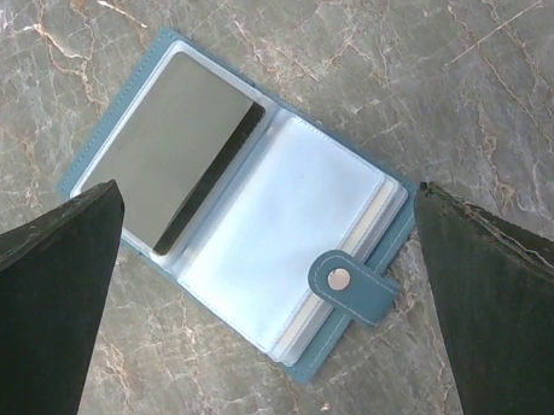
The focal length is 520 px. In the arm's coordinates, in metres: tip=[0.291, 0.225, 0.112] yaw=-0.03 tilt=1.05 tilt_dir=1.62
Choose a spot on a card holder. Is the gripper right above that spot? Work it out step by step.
Card holder: pixel (298, 202)
Where the gripper would land: (298, 202)
Gap right in the image ~ 0.000 m
Gap up in the image ~ 0.000 m
Image right, in the arm's axes = (cos(yaw), sin(yaw)) = (cos(-0.03), sin(-0.03)) = (1.000, -0.030)
Image up, in the arm's axes = (-sin(yaw), cos(yaw)) = (0.030, 1.000)
Move = gap right * image right + gap up * image up = 0.000 * (1.000, -0.030) + 0.000 * (0.030, 1.000) = (0.000, 0.000) m
New position = tip + move = (0.291, 0.225) + (0.000, 0.000) = (0.291, 0.225) m
Distance to move = sqrt(0.000**2 + 0.000**2) = 0.000 m
Lined up (within 0.02 m)? 0.000 < 0.02, so yes
